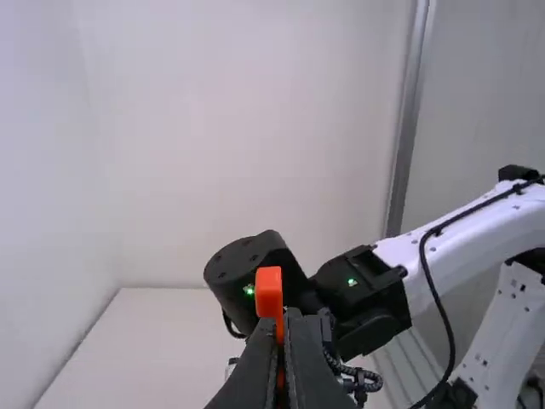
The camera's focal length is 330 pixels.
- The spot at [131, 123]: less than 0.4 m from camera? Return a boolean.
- false
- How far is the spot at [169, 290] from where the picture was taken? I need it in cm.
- roughly 98.6 cm
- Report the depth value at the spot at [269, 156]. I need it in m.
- roughly 0.870 m
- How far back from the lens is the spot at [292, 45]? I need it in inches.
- roughly 30.8 in
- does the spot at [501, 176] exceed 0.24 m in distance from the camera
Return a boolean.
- true
